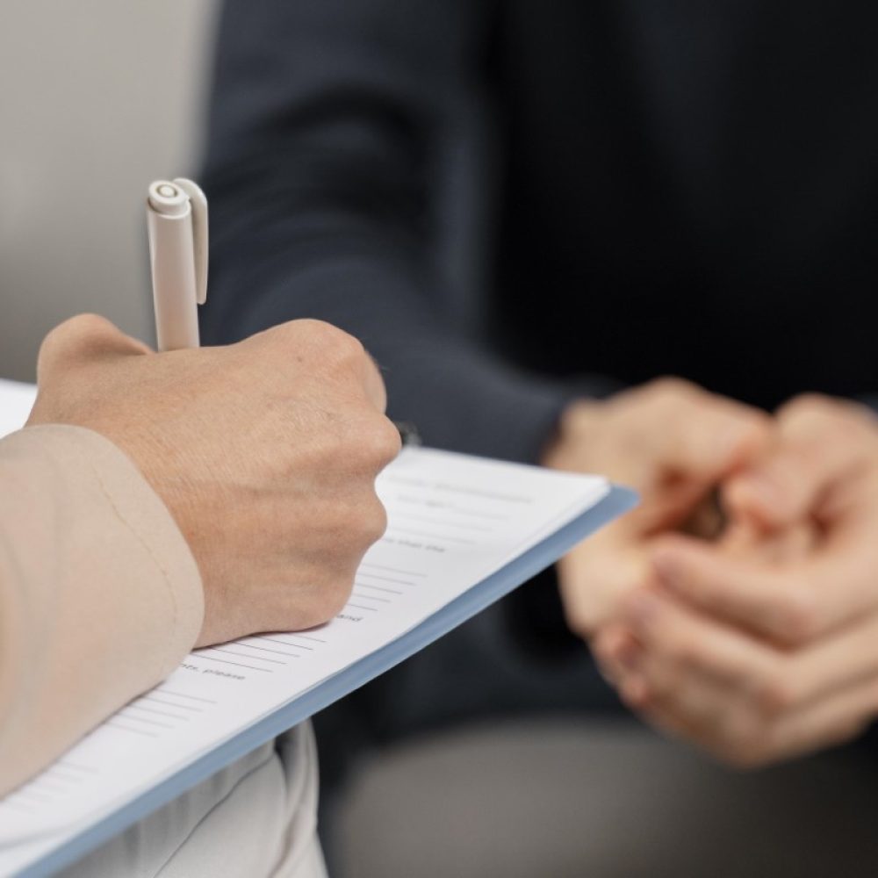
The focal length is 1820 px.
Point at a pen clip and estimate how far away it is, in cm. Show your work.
Position in the image: (197, 234)
Endpoints: (190, 180), (204, 303)
Size in the image = √((204 − 190)² + (303 − 180)²) = 124 px
Physical size ≈ 3.4 cm
Depth = focal length × physical size ÷ size in the image = 1820 × 3.4 ÷ 124 = 49.9 cm
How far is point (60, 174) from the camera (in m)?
0.71
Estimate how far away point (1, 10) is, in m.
0.68
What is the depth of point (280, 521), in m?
0.51
